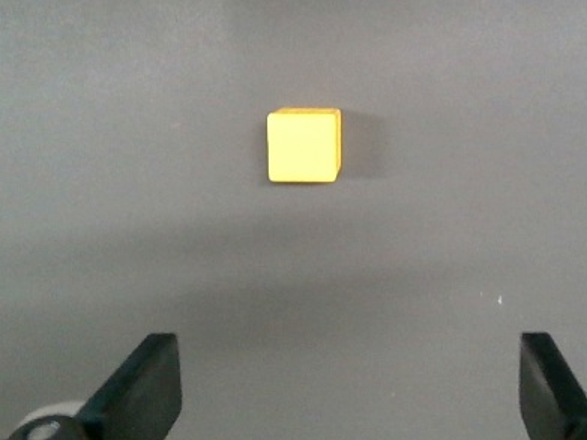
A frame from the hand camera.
Query: Verify: width of the block at (x=304, y=137) > 8.7 cm? Yes or no?
Result: No
